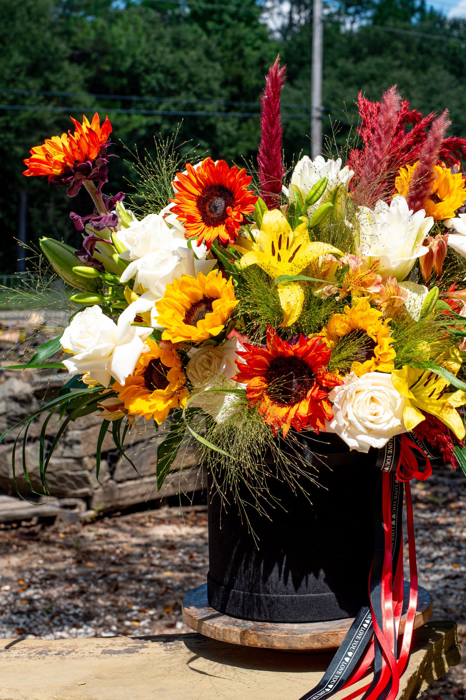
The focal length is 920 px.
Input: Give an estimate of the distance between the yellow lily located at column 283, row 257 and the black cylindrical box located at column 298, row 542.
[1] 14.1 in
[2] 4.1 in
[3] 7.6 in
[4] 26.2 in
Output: 1
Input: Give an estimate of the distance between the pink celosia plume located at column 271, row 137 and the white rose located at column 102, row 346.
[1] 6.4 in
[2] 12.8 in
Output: 2
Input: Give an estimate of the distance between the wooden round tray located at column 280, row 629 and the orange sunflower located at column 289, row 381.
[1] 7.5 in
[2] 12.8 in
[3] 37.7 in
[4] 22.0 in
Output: 2
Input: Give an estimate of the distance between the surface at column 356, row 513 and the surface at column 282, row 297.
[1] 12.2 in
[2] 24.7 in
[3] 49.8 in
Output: 1
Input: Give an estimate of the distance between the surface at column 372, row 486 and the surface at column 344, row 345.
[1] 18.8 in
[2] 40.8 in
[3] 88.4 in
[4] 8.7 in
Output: 4
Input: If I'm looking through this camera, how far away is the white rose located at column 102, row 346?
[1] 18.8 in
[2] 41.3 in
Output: 2
